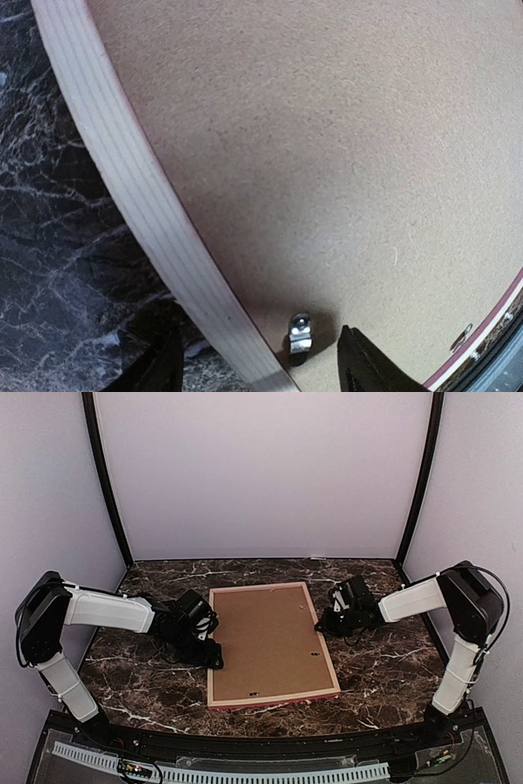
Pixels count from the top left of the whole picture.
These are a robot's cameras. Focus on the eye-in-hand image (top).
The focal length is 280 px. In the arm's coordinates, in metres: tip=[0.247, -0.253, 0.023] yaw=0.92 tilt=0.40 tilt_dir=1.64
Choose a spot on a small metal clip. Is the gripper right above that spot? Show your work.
Small metal clip: pixel (300, 333)
Spot straight below the gripper: (261, 345)
Error right in the picture ≈ 0.016 m
Error up in the picture ≈ 0.000 m
Picture right, in the arm's axes = (cos(yaw), sin(yaw)) = (cos(0.92), sin(0.92)) = (0.606, 0.796)
Picture up, in the arm's axes = (-sin(yaw), cos(yaw)) = (-0.796, 0.606)
Move = error right * picture right + error up * picture up = 0.016 * (0.606, 0.796) + 0.000 * (-0.796, 0.606) = (0.010, 0.013) m
Goal = tip + move = (0.247, -0.253) + (0.010, 0.013) = (0.257, -0.240) m
Length of the move = sqrt(0.010^2 + 0.013^2) = 0.016 m
Lined up (within 0.02 m)? 0.016 < 0.02, so yes
